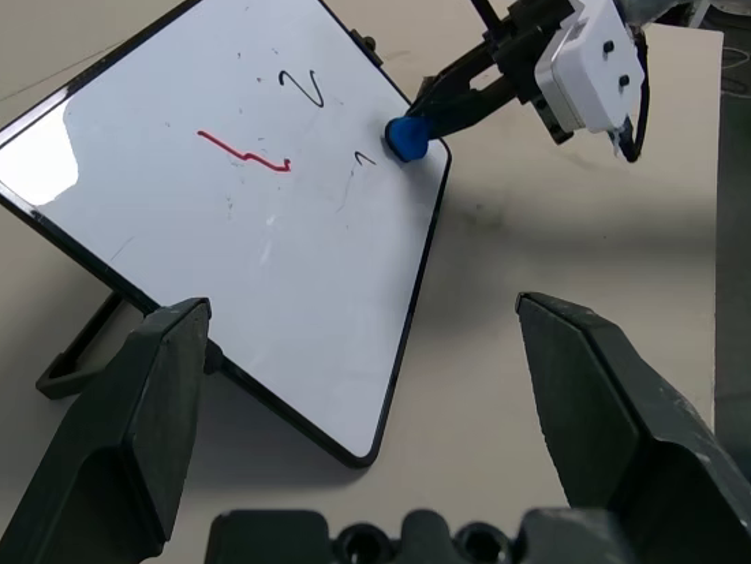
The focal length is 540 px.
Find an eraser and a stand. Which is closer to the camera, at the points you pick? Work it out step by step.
Eraser: at (407, 133), depth ≈ 37.7 cm
Stand: at (62, 383), depth ≈ 26.7 cm
Comparison: 26.7 < 37.7
Closer: stand
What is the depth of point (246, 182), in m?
0.275
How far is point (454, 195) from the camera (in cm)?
41.1
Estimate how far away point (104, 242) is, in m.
0.209
